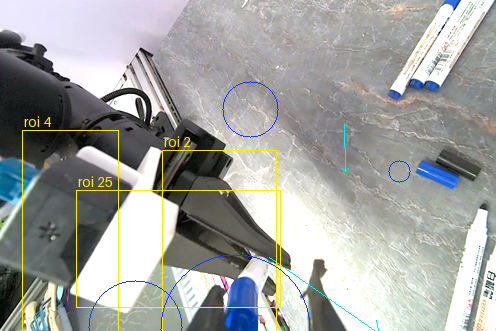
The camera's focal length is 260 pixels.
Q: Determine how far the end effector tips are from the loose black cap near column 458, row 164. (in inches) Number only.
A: 9.4
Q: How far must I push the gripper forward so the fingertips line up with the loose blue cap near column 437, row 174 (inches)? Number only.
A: 6.0
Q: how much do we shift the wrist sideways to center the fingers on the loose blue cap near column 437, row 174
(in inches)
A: 6.6 to the right
